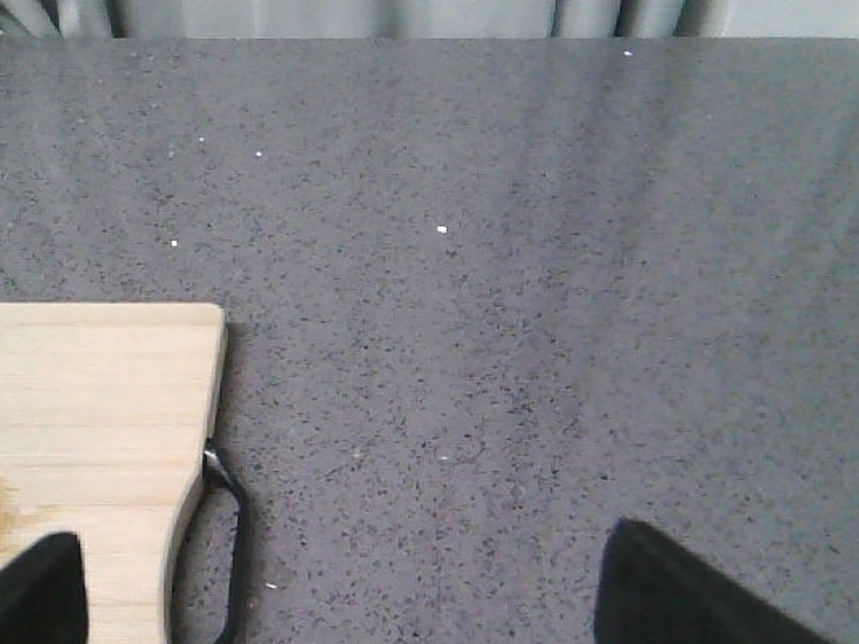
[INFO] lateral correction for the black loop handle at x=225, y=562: Left
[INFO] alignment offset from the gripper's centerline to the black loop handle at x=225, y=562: 4.8cm left, then 10.9cm down
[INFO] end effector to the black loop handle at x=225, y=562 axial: 16.5cm
